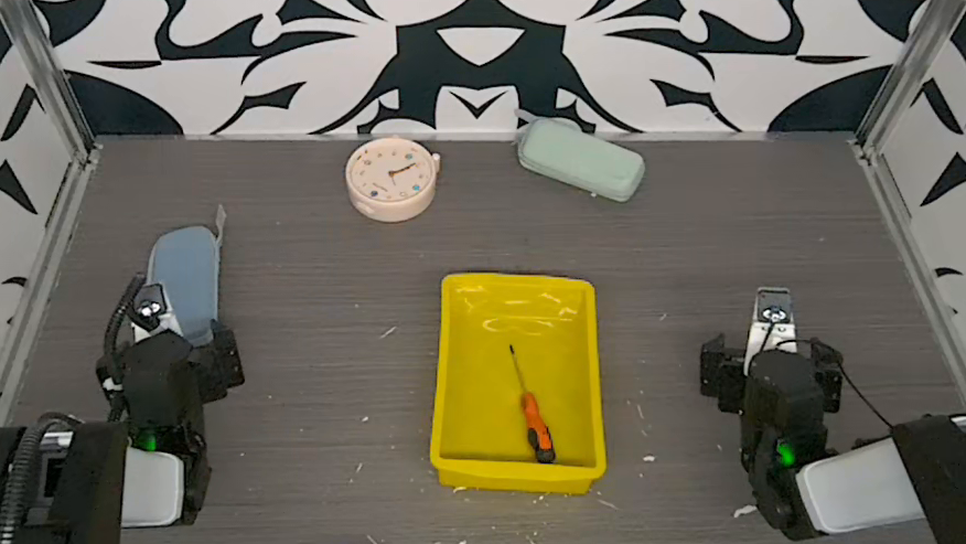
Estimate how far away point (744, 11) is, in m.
1.125
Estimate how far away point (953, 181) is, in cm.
109.3
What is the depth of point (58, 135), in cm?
124.2
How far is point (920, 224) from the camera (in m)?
1.186
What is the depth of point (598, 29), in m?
1.146
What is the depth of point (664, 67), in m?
1.189
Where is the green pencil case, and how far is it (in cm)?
(610, 169), 116.7 cm
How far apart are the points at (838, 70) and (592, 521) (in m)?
0.740
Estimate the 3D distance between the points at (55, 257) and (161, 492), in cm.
60.0
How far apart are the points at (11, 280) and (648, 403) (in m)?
0.828
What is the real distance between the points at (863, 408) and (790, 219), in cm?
41.9
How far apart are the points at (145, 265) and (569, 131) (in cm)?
62.1
